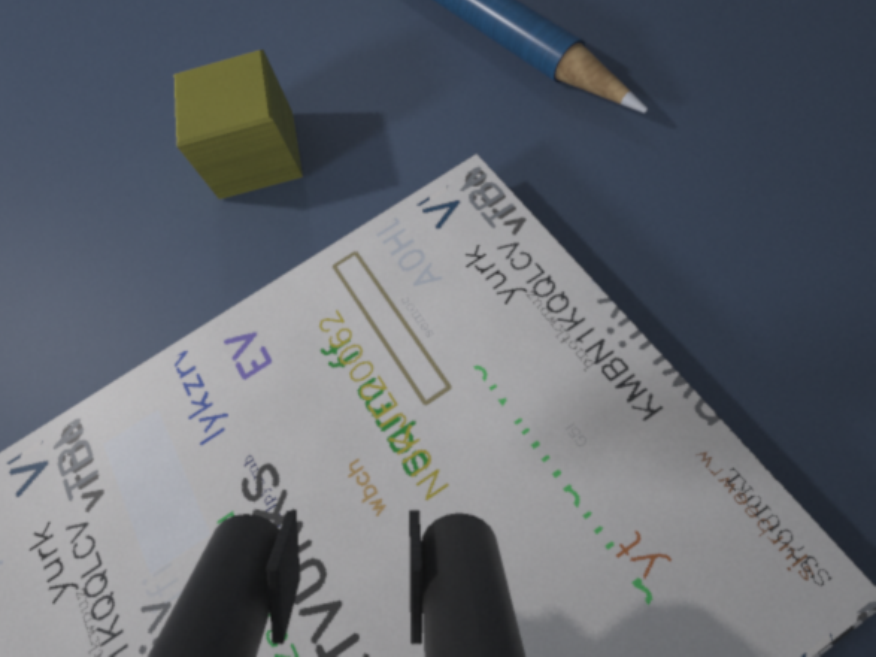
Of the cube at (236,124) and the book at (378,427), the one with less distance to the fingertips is the book.
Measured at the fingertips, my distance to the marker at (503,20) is 17.2 centimeters.
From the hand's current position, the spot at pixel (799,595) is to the right.
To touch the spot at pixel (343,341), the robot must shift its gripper 0.8 centimeters left, 2.1 centimeters up and 5.7 centimeters forward.
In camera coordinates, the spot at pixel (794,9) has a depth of 19.0 centimeters.
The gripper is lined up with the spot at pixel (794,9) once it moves 14.2 centimeters right and 12.0 centimeters up.
